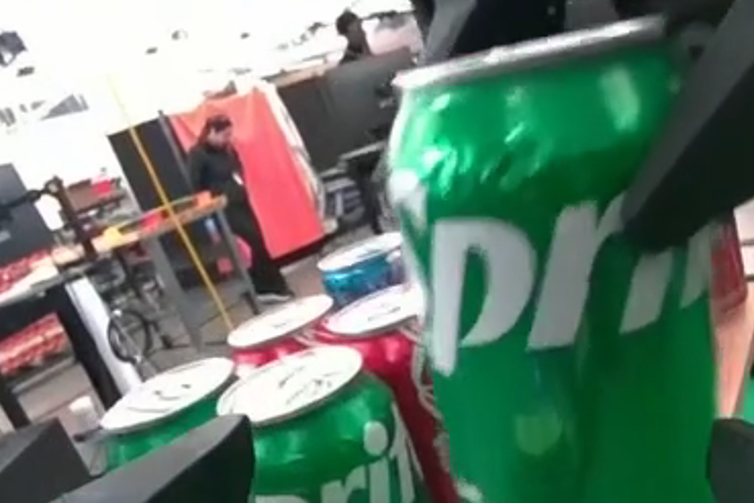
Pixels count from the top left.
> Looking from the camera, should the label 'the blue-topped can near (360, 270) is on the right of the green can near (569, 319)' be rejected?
yes
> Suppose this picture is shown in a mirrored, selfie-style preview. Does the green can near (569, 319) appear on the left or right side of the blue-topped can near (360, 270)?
left
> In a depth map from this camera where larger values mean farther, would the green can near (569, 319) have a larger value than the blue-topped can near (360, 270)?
no
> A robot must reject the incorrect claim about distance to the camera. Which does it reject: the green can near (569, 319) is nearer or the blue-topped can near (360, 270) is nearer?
the blue-topped can is nearer
